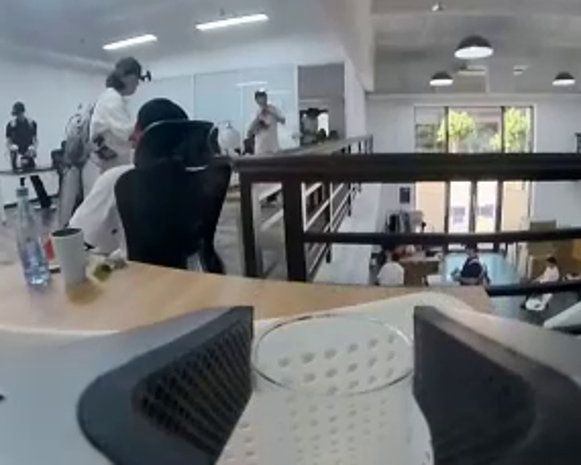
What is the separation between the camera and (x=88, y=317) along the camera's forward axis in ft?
1.953

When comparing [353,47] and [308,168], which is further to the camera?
[353,47]

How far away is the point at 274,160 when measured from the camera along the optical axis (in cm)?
90.8

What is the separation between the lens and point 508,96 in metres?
4.960

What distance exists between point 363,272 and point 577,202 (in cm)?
708.8

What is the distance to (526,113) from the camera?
16.378 feet

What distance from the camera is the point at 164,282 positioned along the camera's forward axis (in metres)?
0.746

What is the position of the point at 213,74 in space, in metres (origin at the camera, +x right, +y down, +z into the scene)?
(-1.572, -2.963, 5.424)

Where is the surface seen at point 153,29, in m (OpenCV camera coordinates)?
(-2.957, -3.974, 5.302)

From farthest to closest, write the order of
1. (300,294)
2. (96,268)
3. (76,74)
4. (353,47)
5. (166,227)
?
(76,74), (353,47), (166,227), (96,268), (300,294)

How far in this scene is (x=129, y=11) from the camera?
4.771m

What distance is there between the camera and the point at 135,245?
1.167m

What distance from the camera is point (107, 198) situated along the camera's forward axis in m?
1.147

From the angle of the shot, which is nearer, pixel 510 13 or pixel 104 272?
pixel 104 272

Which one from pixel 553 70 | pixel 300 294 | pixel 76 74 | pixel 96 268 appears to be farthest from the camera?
pixel 76 74

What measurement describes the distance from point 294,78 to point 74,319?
535.2 centimetres

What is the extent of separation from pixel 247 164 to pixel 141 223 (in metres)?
0.505

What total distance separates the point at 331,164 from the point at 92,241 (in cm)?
99.8

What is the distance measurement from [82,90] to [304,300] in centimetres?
738.3

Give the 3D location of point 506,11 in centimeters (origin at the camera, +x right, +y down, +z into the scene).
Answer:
(369.6, -367.3, 363.4)

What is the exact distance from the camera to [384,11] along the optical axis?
171.73 inches

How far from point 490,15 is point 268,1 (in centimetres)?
410.0

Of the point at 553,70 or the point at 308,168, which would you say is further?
the point at 553,70
